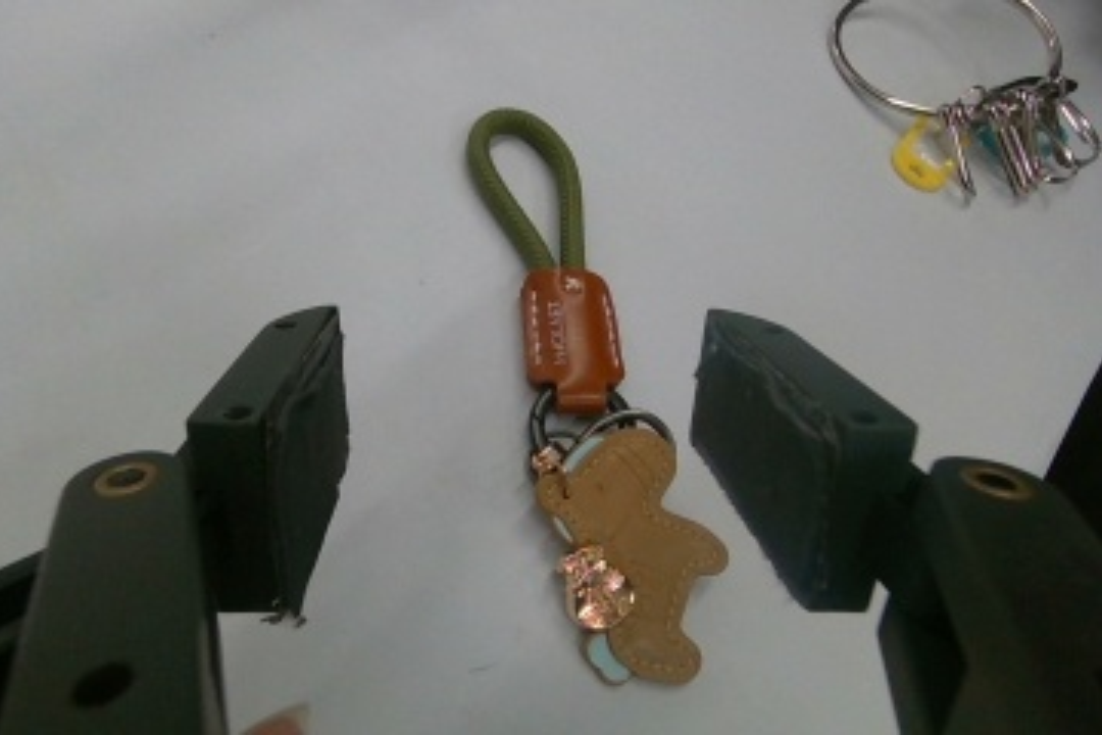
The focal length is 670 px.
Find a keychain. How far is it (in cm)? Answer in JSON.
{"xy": [641, 552], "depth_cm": 15.3}
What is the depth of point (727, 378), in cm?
10.0
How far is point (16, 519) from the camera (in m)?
0.14
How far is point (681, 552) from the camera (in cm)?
15.5
